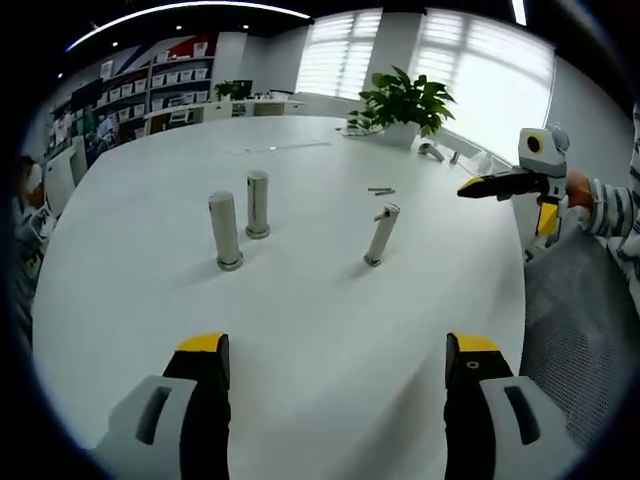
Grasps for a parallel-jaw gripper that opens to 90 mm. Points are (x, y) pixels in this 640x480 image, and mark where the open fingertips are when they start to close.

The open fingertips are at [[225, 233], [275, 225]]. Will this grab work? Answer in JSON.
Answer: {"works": false, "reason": "finger_hits_object"}

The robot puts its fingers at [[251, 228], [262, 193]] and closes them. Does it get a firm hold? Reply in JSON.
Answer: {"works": false, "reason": "slips"}

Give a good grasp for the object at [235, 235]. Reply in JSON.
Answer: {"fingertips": [[200, 234], [249, 225]]}

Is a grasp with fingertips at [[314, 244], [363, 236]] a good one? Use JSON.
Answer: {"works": false, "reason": "finger_hits_object"}

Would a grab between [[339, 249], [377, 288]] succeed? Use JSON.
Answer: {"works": false, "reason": "misses"}

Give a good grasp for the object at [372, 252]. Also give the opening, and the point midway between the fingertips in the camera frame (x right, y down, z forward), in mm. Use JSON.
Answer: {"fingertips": [[367, 217], [396, 256]], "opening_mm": 56, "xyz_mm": [43, -8, 190]}

